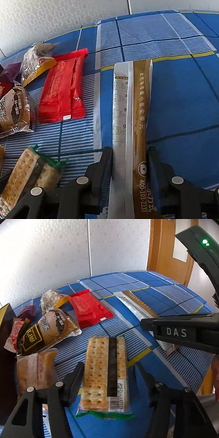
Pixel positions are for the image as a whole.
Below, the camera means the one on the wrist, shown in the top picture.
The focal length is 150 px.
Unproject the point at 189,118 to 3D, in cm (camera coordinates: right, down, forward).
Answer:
(7.6, 0.9, 13.2)

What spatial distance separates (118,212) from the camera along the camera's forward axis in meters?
0.09

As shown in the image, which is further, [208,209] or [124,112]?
[124,112]

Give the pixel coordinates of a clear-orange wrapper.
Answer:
(37, 61)

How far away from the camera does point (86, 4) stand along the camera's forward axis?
12.12 inches

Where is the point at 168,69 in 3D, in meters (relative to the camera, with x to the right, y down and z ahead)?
(0.071, -0.049, 0.174)

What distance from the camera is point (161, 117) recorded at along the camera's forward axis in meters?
0.14

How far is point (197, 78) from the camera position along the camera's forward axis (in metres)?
0.16

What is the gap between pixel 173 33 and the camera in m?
0.22

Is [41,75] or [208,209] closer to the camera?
[208,209]

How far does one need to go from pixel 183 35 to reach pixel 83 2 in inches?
9.79

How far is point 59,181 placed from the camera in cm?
12.8

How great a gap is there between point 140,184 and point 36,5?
0.42 meters

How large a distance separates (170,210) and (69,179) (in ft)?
0.32

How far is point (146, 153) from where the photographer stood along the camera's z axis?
0.11m

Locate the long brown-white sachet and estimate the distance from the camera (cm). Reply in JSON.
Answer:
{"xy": [131, 125], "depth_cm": 12.3}

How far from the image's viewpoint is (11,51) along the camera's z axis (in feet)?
1.25

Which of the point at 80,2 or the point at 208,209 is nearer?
the point at 208,209

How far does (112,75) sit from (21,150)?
5.81 inches
